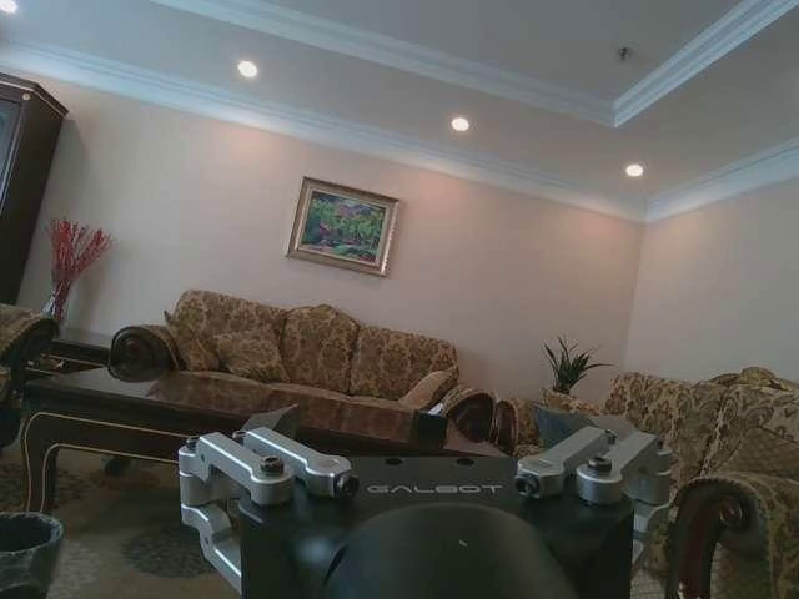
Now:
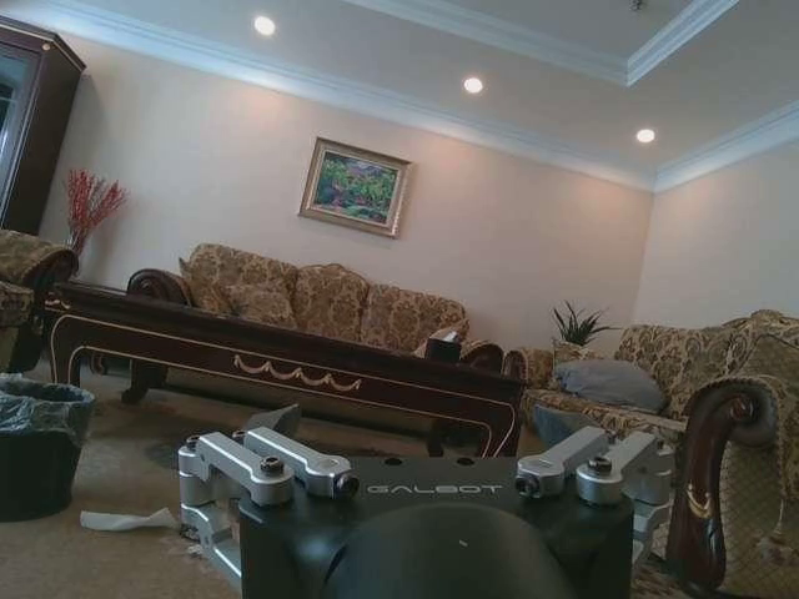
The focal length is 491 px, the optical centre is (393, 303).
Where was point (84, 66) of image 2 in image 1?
[66, 111]
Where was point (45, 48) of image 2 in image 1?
[25, 97]
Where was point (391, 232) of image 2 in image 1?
[380, 271]
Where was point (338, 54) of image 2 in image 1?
[324, 95]
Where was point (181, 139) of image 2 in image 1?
[166, 182]
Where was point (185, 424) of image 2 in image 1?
[170, 500]
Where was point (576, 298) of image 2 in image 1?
[567, 334]
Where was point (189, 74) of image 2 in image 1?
[173, 115]
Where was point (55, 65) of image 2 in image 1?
[36, 114]
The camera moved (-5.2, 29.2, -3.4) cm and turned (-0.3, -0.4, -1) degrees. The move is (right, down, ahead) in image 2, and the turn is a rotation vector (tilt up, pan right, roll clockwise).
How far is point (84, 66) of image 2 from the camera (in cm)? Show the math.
Match in image 1: (66, 111)
Lens distortion: small
Without the rotation = (66, 111) rotated by (0.3, 0.4, 1) degrees = (74, 103)
Disparity in y = 103 - 66 = 37 px
Pixels from centre = 103 - 303 = -200 px
Depth = (focal length * move down - pixels from centre * move ahead) / disparity = (491 * 29.2 - (-200) * (-3.4)) / 37 = (14337.2 - 680) / 37 = 13657.2 / 37 = 369.1 cm
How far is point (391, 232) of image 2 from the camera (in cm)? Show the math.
Match in image 1: (380, 271)
Lens distortion: small
Without the rotation = (380, 271) rotated by (0.3, 0.4, 1) degrees = (384, 268)
Disparity in y = 268 - 232 = 36 px
Pixels from centre = 268 - 303 = -35 px
Depth = (focal length * move down - pixels from centre * move ahead) / disparity = (491 * 29.2 - (-35) * (-3.4)) / 36 = (14337.2 - 119) / 36 = 14218.2 / 36 = 395.0 cm
